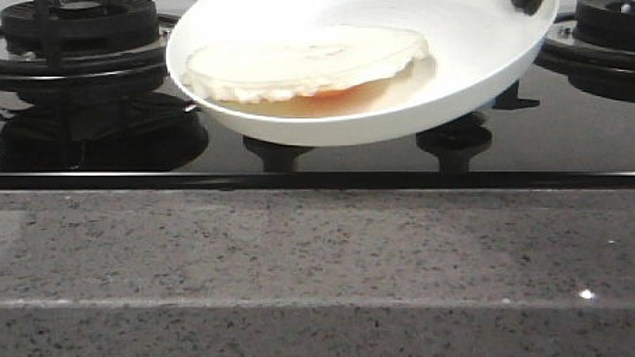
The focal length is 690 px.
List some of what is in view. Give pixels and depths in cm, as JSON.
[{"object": "fried egg", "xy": [360, 66], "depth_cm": 26.7}, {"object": "white plate", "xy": [366, 36], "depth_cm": 55.1}, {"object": "black glass cooktop", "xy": [547, 140], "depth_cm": 48.8}]
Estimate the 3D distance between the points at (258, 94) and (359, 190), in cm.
6.9
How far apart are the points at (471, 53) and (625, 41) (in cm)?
21.9
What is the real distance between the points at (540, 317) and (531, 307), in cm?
0.5
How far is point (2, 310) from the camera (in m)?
0.23
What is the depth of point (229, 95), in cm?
27.3
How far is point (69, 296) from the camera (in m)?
0.23
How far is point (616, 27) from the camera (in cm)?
48.3
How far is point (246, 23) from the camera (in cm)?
37.8
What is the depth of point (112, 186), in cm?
31.2
